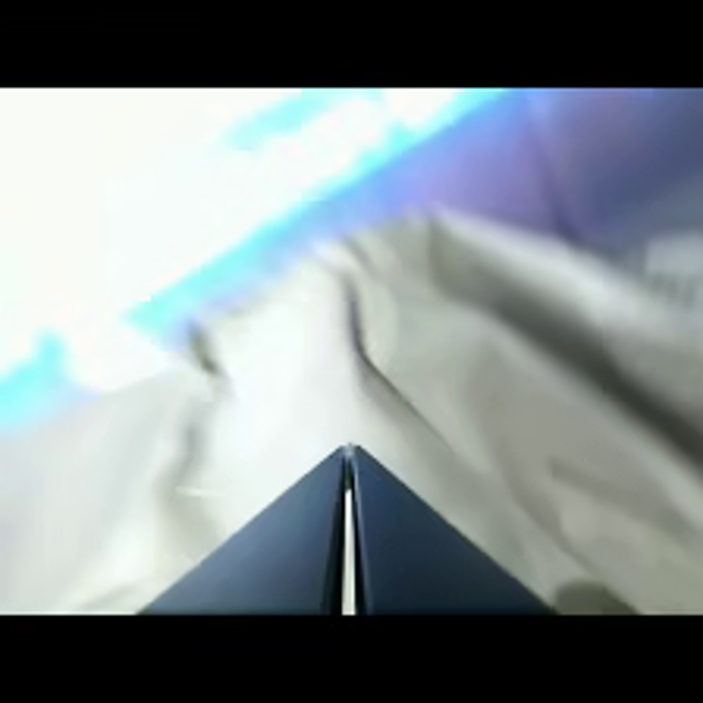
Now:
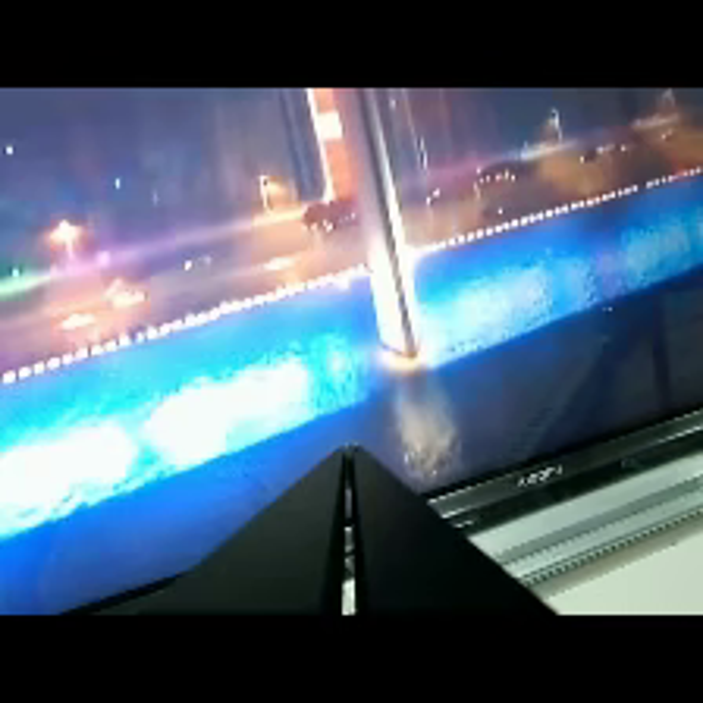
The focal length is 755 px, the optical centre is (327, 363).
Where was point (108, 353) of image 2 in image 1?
out of view
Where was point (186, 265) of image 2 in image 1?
out of view
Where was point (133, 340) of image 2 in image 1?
out of view
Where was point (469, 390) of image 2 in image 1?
out of view
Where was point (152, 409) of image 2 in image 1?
out of view
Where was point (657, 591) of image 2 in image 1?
out of view
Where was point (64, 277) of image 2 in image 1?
out of view
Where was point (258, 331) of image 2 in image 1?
out of view
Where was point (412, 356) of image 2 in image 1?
out of view
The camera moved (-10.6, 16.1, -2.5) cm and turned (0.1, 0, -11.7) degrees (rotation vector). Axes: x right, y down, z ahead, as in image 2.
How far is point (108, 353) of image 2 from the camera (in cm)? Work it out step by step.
Same point in image 1: out of view, so can't triangulate
Estimated depth ≈ 31.4 cm
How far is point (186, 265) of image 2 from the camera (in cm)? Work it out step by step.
Same point in image 1: out of view, so can't triangulate
Estimated depth ≈ 32.1 cm
